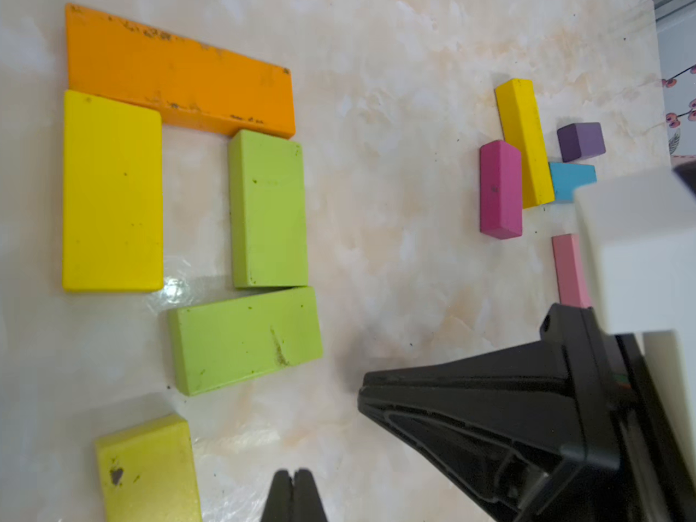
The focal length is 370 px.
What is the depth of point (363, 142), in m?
0.204
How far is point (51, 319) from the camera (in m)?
0.122
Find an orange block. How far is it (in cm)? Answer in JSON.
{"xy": [213, 91], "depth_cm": 14.4}
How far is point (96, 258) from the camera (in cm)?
11.7
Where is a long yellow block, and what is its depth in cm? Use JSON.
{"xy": [515, 100], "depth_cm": 27.4}
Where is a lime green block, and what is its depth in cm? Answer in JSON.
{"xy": [235, 339], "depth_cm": 14.1}
